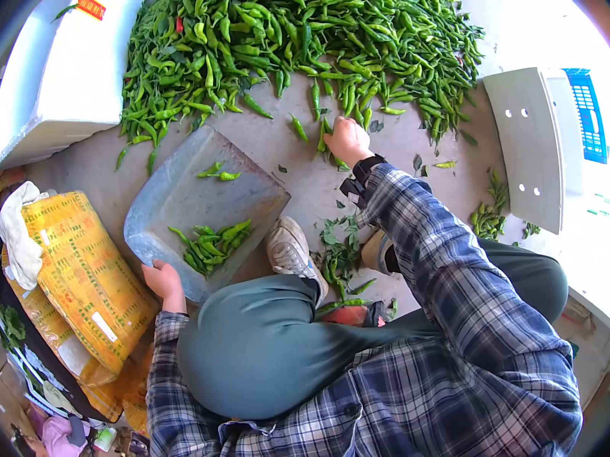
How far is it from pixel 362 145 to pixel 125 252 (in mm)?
670

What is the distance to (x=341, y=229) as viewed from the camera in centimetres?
57.9

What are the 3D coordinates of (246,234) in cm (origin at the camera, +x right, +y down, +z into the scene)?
(-14.1, 1.4, 55.0)

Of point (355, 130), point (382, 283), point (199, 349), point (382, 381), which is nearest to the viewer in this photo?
point (199, 349)

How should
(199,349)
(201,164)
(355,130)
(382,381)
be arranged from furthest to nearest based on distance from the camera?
(201,164)
(355,130)
(382,381)
(199,349)

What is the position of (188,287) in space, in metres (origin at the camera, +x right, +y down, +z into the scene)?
(-0.268, 0.134, 0.478)

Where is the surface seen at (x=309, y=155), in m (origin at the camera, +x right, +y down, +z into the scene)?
(0.010, -0.167, 0.521)

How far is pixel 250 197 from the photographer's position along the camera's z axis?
0.535 meters

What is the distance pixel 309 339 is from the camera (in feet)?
0.703

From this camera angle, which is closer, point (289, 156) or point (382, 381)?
point (382, 381)

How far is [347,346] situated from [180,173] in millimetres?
492

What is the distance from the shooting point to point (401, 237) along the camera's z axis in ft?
0.959

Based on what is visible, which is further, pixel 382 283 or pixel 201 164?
pixel 382 283

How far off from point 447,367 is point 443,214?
0.178 meters

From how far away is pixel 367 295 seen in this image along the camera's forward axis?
641 mm

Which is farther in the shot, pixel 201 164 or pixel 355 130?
pixel 201 164

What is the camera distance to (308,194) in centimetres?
54.7

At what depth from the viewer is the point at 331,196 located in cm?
55.4

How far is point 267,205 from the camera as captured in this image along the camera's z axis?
1.794 feet

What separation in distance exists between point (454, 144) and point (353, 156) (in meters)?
0.415

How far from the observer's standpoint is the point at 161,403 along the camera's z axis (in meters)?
0.206

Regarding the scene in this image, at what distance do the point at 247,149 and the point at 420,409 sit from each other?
548mm

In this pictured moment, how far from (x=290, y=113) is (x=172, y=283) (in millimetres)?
437
